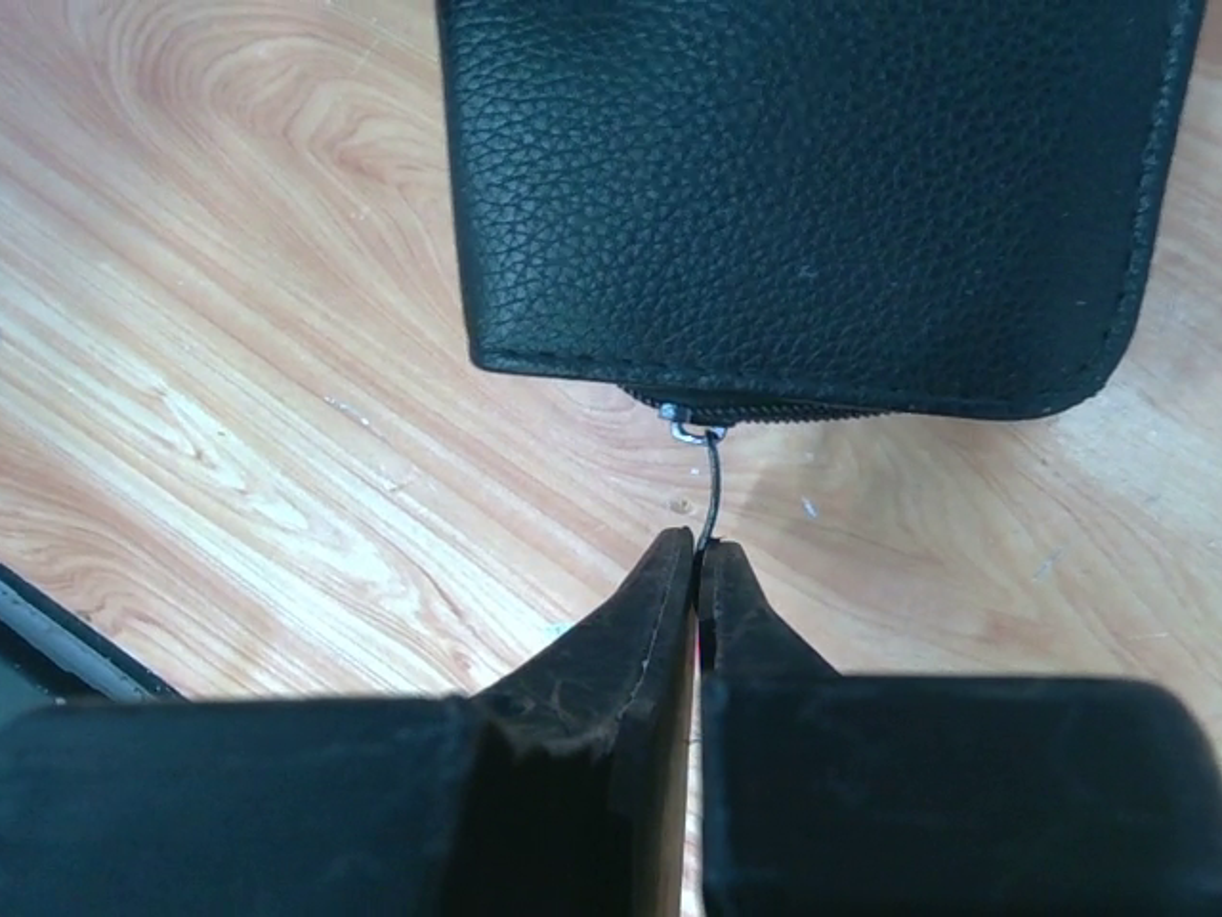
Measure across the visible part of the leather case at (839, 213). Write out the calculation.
True size ≈ 10.0 cm
Endpoints: (455, 213), (1158, 213)
Size in pixels = 1158 - 455 = 703 px
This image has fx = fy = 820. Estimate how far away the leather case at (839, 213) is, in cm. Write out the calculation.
Depth = focal length × true size / size in pixels = 820 × 10.0 / 703 = 11.7 cm
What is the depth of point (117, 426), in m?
0.22
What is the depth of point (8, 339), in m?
0.22
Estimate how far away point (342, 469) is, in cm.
19.8
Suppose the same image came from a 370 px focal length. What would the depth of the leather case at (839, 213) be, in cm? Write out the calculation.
Depth = focal length × true size / size in pixels = 370 × 10.0 / 703 = 5.3 cm
